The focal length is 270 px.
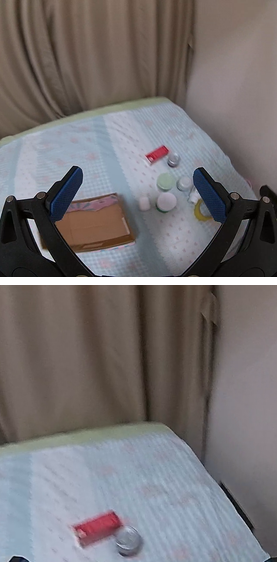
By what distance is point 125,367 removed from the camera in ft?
2.95

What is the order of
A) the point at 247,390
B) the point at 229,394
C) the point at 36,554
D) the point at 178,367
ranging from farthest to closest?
the point at 178,367 > the point at 229,394 > the point at 247,390 > the point at 36,554

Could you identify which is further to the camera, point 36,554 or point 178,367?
point 178,367

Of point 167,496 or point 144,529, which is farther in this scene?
point 167,496

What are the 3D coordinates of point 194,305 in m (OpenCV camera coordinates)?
(0.174, -0.391, 0.797)

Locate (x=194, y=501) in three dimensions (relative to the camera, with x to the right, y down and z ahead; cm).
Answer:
(13.8, 18.9, 62.7)

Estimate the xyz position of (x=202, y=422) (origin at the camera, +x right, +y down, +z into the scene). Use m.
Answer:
(0.238, -0.009, 0.983)

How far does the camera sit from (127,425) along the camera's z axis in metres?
0.97

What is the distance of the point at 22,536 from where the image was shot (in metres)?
0.53

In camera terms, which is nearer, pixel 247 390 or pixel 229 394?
pixel 247 390

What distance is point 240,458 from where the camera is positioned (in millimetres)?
809

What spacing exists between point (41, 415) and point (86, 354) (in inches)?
10.12

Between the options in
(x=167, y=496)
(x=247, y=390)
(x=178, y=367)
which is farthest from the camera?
(x=178, y=367)

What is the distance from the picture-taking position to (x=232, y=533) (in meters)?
0.54

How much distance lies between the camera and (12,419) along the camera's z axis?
884mm

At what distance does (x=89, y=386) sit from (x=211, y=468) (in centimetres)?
54.9

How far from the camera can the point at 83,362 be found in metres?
0.83

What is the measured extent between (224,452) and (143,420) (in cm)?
32.7

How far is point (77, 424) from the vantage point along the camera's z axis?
0.93 m

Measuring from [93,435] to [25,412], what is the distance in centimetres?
25.6

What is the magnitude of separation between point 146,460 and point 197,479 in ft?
0.53

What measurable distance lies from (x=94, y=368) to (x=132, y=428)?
0.25 meters

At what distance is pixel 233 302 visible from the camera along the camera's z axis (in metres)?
0.71
